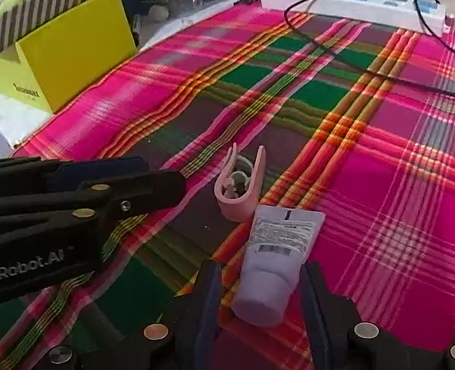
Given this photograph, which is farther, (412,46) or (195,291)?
(412,46)

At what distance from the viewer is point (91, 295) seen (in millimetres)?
163

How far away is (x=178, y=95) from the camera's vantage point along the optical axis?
28.1 centimetres

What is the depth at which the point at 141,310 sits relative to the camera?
152mm

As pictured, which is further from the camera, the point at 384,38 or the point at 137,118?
the point at 384,38

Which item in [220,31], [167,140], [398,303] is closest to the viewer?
[398,303]

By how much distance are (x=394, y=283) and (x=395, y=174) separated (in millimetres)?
72

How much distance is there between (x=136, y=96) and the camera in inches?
11.76

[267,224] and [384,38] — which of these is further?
[384,38]

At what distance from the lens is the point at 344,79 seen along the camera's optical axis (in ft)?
0.826

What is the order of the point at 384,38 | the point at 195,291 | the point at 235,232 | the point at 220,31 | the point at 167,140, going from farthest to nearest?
the point at 220,31 → the point at 384,38 → the point at 167,140 → the point at 235,232 → the point at 195,291

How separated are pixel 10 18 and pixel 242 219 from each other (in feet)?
0.999

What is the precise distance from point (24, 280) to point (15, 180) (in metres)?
0.082

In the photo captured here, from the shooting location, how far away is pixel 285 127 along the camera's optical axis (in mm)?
223

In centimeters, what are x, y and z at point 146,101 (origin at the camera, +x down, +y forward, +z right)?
(-7.8, 28.7, -7.5)

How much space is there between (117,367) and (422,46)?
373mm

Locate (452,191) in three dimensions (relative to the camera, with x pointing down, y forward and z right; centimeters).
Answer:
(0.3, 15.9, 13.4)

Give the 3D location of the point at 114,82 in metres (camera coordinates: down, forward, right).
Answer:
(-0.113, 0.332, -0.127)

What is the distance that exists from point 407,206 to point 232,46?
258 mm

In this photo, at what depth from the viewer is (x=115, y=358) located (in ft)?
0.215

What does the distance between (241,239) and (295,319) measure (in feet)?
0.173

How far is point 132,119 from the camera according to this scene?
0.879 feet

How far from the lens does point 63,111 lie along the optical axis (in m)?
0.317
